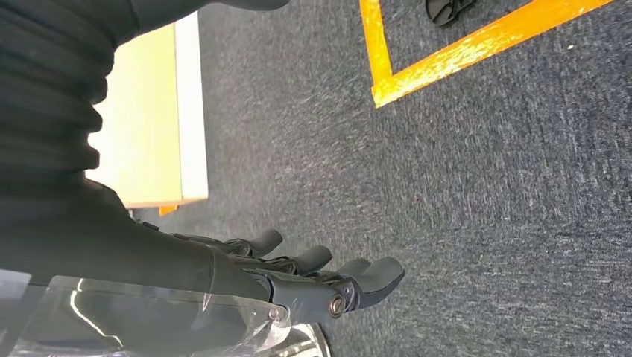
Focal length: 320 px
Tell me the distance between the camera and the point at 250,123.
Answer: 1.28 metres
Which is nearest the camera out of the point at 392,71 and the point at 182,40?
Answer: the point at 392,71
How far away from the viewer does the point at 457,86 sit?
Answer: 0.64 metres
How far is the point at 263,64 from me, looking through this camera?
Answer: 1.20 metres
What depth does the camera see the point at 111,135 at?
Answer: 1.46 metres
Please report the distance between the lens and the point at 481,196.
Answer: 0.61 metres
